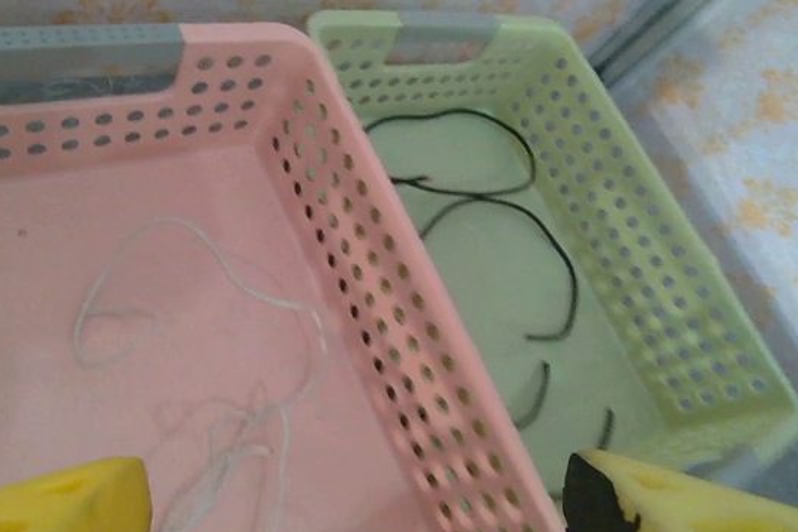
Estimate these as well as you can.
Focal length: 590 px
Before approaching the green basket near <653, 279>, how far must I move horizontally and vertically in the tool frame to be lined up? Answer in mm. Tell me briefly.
It's 196 millimeters to the right and 104 millimeters down.

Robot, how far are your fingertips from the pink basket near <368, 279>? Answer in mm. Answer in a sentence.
The separation between the fingertips and the pink basket near <368, 279> measures 194 millimeters.

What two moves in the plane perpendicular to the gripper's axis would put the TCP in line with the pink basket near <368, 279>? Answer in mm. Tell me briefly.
It's 7 millimeters to the right and 59 millimeters down.

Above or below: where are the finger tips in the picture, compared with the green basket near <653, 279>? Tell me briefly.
In the picture, the finger tips are below the green basket near <653, 279>.

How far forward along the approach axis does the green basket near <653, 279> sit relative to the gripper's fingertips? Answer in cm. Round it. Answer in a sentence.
Only counting the approach direction, the green basket near <653, 279> is forward of the fingertip plane by 28 centimeters.

